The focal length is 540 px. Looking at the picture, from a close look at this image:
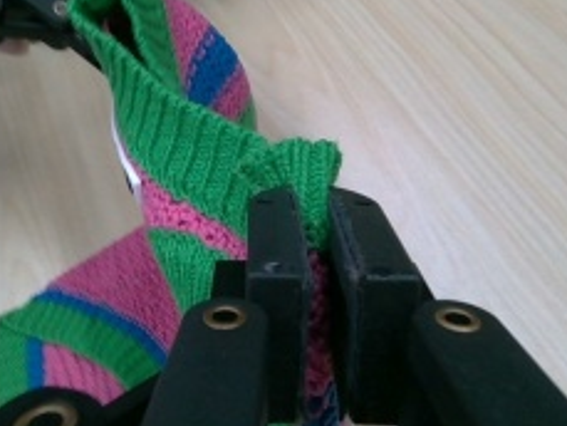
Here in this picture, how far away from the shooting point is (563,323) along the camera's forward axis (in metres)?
0.235

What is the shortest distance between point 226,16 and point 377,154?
0.488ft

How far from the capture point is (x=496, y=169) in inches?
10.89

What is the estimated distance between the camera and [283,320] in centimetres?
7.4

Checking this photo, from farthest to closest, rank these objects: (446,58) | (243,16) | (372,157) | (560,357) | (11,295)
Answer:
(243,16)
(446,58)
(372,157)
(11,295)
(560,357)

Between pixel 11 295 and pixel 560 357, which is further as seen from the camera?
pixel 11 295

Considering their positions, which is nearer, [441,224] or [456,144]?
[441,224]

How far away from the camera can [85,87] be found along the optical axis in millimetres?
326

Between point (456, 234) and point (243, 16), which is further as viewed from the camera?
point (243, 16)

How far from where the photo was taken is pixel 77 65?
0.337 meters

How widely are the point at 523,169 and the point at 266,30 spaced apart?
0.175m

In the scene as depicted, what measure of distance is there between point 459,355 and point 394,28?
306 mm

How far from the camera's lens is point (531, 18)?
0.332m

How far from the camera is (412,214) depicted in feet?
0.875

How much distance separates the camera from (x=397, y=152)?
28.6 centimetres

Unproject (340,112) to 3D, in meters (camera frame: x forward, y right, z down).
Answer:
(0.303, 0.032, -0.056)

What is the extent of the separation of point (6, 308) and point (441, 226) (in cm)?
21.2

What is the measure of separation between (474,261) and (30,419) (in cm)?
22.6

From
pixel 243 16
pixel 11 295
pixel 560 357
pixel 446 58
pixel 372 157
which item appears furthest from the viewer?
pixel 243 16

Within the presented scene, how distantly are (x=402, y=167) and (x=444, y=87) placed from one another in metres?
0.062

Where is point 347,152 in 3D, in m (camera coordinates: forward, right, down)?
(0.288, 0.034, -0.032)

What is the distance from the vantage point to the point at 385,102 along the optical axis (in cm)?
30.4

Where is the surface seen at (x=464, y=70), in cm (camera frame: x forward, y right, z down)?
(31.3, 10.4, -8.2)
